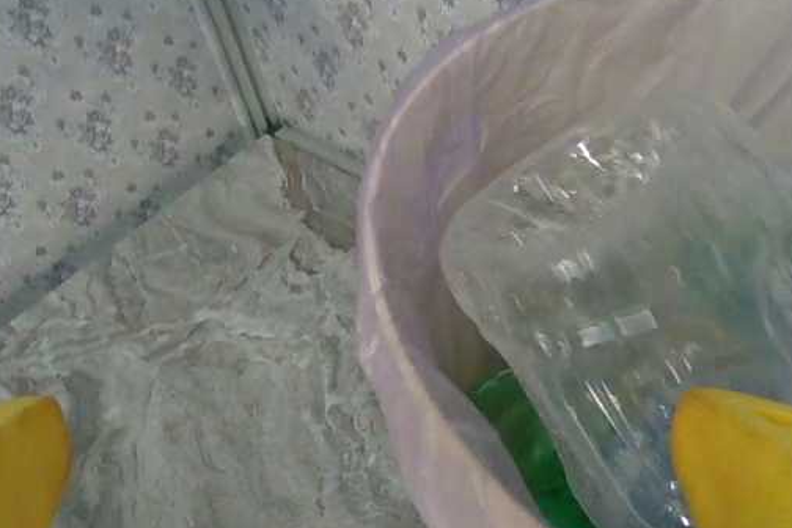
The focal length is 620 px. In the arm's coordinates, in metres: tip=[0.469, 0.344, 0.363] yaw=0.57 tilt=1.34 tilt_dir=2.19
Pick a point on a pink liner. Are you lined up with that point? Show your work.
Pink liner: at (414, 269)
Where the gripper would land if lowered vertically: below the image
Offset right in the image: about 0.003 m
Offset up in the image: about 0.090 m
Image right, in the arm's axes = (cos(yaw), sin(yaw)) = (cos(0.57), sin(0.57)) = (0.842, 0.540)
Image up, in the arm's axes = (-sin(yaw), cos(yaw)) = (-0.540, 0.842)
Move = offset right * image right + offset up * image up = 0.003 * (0.842, 0.540) + 0.090 * (-0.540, 0.842) = (-0.046, 0.077) m
Target = tip + move = (0.469, 0.344) + (-0.046, 0.077) = (0.423, 0.421) m
Length of the move = sqrt((-0.046)^2 + 0.077^2) = 0.090 m
Lined up (within 0.02 m)? 0.090 >= 0.02, so no
